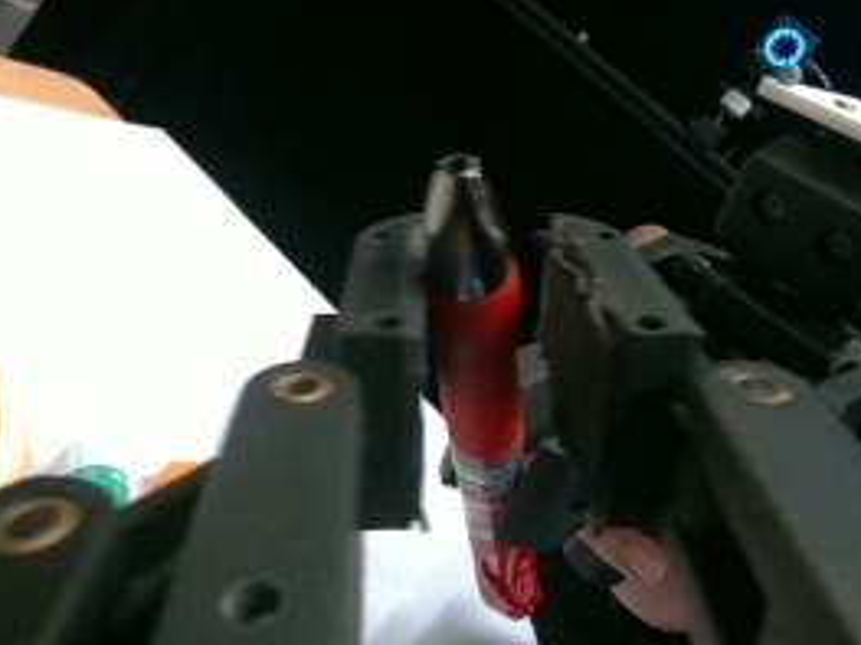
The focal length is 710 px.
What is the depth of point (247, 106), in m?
1.337
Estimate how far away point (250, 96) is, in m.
1.337
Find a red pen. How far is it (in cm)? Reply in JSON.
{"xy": [473, 276], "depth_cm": 9.0}
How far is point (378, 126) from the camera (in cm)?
125.8
